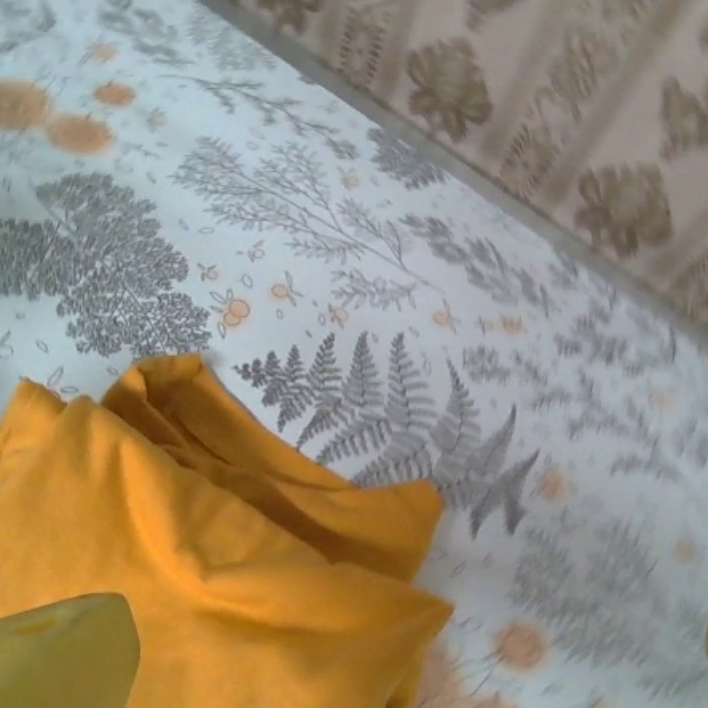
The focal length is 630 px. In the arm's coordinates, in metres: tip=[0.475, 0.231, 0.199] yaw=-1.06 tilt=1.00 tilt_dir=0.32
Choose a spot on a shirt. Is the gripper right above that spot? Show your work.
Shirt: pixel (173, 590)
Going straight down, the gripper lands at: (316, 687)
Offset right in the picture ≈ -0.049 m
Offset up in the picture ≈ 0.031 m
Picture right, in the arm's axes = (cos(yaw), sin(yaw)) = (cos(-1.06), sin(-1.06)) = (0.489, -0.872)
Picture up, in the arm's axes = (-sin(yaw), cos(yaw)) = (0.872, 0.489)
Move = offset right × picture right + offset up × picture up = -0.049 × (0.489, -0.872) + 0.031 × (0.872, 0.489) = (0.003, 0.058) m
Goal = tip + move = (0.475, 0.231) + (0.003, 0.058) = (0.478, 0.289) m
Distance to move = √(0.003² + 0.058²) = 0.058 m
Lined up (within 0.02 m)? 0.058 ≥ 0.02, so no
